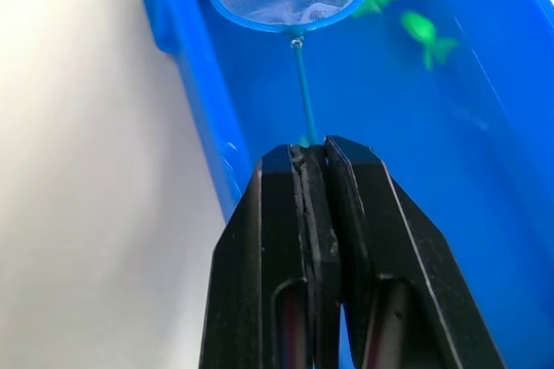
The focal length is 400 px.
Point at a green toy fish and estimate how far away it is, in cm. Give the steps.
Location: (418, 25)
Edges: (419, 15), (444, 61)
Size in the image = √((444 - 419)² + (61 - 15)²) = 52 px
Actual size ≈ 3.3 cm
Distance from the camera = focal length × actual size / size in the image = 400 × 3.3 / 52 = 25.4 cm
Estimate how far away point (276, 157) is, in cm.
8.0
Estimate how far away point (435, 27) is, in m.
0.258
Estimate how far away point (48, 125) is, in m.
0.189
